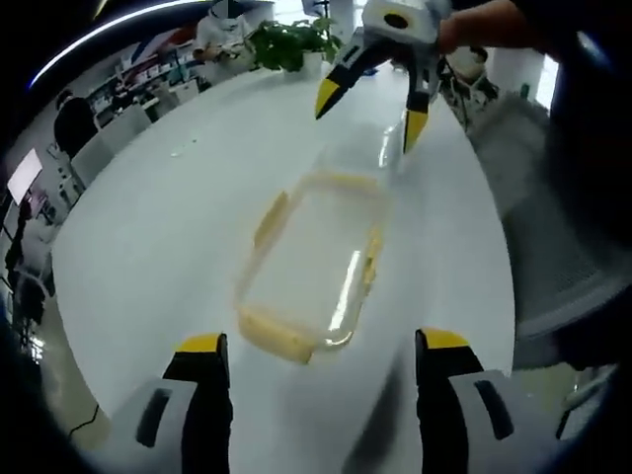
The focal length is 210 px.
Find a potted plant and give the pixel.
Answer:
[288, 41]

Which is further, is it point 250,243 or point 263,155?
point 263,155

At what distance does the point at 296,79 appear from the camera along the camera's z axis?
65.0cm

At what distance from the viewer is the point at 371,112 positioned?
0.398m

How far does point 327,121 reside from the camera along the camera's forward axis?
364mm

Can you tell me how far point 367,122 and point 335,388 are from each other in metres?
0.416

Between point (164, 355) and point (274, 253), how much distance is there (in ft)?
0.521

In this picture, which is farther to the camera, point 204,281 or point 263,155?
point 263,155

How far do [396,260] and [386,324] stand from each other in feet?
0.205

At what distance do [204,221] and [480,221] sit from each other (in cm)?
34.7

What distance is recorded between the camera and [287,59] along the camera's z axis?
1.865ft

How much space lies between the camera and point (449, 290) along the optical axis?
0.167m

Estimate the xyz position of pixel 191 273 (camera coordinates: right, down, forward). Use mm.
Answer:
(-138, 38, 187)

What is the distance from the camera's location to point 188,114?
55.9 cm

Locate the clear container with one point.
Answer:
[313,266]

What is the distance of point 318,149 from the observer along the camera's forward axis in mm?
301

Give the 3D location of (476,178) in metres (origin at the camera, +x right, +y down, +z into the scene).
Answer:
(0.252, -0.096, 0.264)

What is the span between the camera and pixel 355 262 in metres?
0.189

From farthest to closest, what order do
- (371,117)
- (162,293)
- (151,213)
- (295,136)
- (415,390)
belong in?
(371,117), (295,136), (151,213), (162,293), (415,390)
